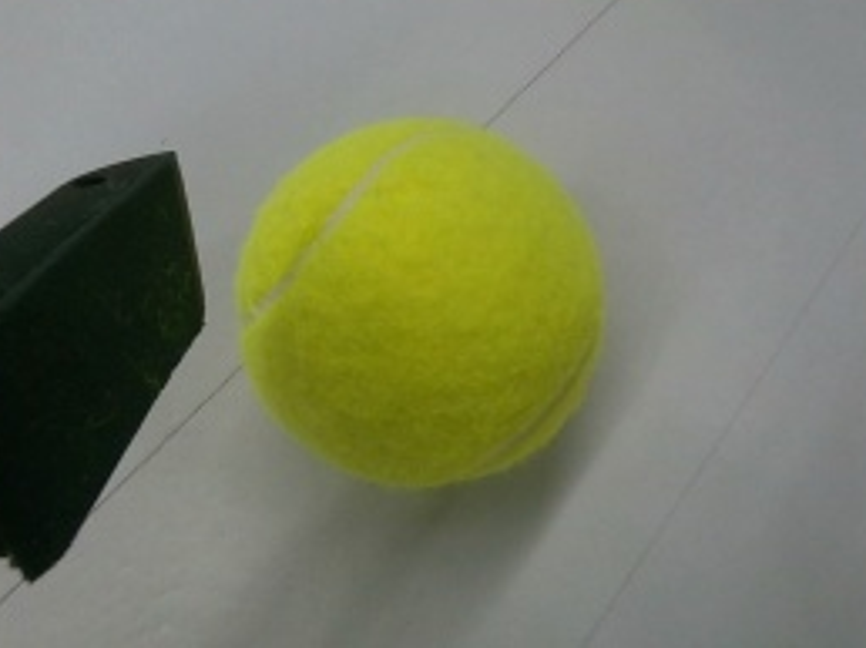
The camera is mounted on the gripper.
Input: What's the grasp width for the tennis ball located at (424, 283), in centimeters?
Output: Probably around 6.0 centimeters.
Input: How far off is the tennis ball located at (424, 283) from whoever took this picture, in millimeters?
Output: 105 millimeters.
